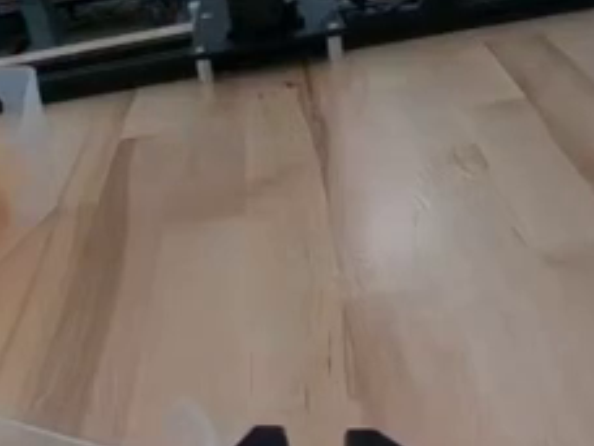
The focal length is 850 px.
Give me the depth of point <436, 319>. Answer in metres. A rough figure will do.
0.36 m

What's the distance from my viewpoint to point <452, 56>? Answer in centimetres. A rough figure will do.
67 cm

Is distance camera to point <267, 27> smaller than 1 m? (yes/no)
Yes

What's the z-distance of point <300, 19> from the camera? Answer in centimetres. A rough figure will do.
73 cm

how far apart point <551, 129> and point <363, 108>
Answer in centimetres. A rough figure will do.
13 cm

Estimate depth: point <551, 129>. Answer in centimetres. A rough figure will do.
52 cm

